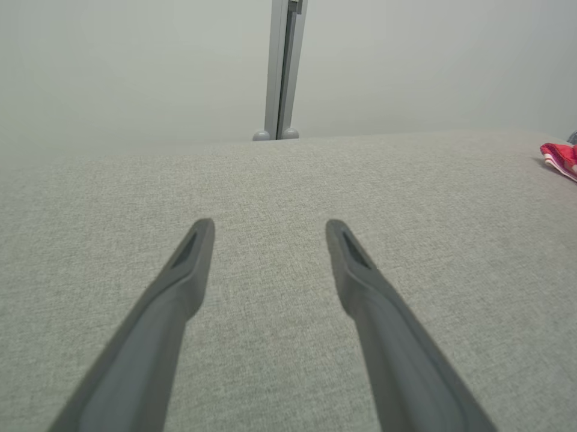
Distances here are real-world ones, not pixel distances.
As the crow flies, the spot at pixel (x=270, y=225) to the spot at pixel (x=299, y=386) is 11.6 centimeters.
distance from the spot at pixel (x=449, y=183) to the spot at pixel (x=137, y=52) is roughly 53.0 centimeters
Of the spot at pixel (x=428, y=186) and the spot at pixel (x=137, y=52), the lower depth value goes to the spot at pixel (x=428, y=186).
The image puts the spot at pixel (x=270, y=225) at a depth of 23.2 centimeters.
